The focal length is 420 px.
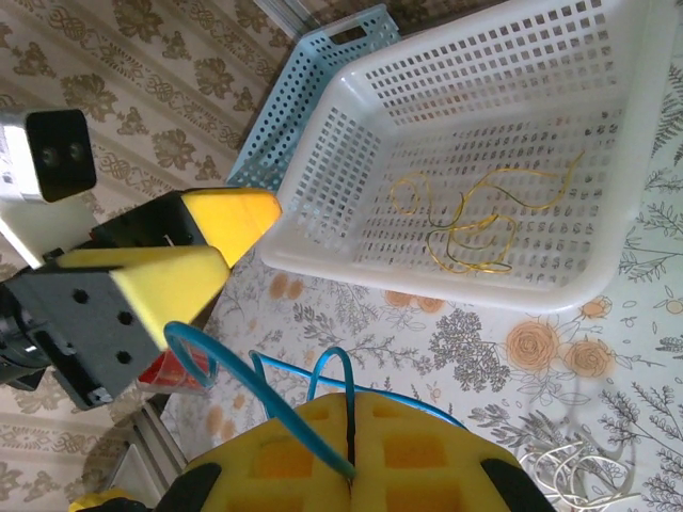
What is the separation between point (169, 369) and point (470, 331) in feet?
1.335

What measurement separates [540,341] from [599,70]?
0.235 m

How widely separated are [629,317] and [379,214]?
0.927 ft

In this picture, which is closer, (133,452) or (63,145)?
(63,145)

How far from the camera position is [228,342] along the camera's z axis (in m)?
0.619

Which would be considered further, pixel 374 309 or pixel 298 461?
pixel 374 309

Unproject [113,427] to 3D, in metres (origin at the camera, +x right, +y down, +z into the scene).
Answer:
(-0.387, 0.288, 0.691)

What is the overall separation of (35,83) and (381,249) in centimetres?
51.3

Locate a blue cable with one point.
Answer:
(186, 330)

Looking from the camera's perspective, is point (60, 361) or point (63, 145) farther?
point (63, 145)

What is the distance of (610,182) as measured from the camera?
235 millimetres

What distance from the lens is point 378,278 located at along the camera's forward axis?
0.320 metres

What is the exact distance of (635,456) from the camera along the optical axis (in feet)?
0.853

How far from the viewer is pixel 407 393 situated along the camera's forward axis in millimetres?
386

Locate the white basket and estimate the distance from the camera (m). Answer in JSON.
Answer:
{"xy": [427, 280], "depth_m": 0.292}

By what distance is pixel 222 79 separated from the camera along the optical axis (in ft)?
2.325

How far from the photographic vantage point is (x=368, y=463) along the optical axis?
0.207 feet

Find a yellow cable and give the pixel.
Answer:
(486, 223)

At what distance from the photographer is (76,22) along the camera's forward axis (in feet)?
1.865

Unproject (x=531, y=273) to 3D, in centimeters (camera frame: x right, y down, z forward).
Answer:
(15.8, 1.5, 35.1)
